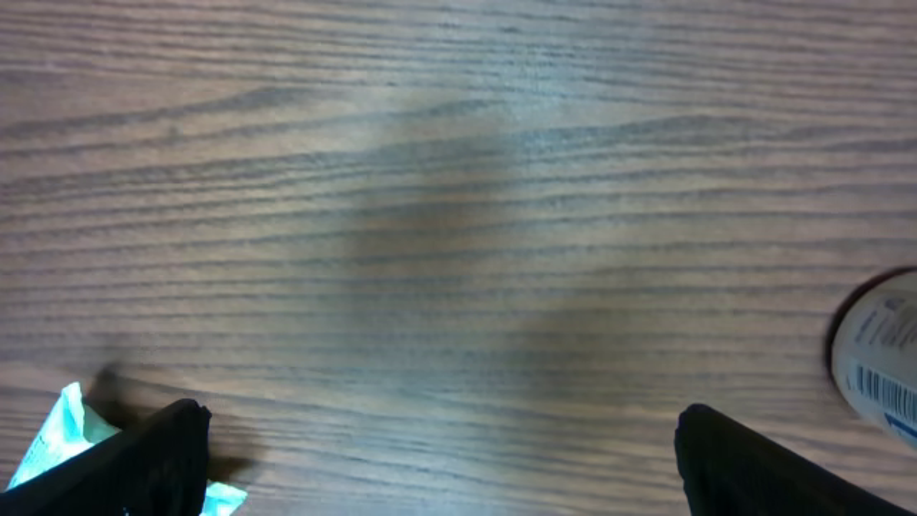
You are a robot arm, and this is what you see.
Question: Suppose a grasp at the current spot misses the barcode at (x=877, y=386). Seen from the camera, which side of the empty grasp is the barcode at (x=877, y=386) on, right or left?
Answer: Right.

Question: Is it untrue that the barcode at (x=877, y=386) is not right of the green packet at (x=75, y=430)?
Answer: Yes.

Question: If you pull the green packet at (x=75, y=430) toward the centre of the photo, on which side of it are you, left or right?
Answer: Right.

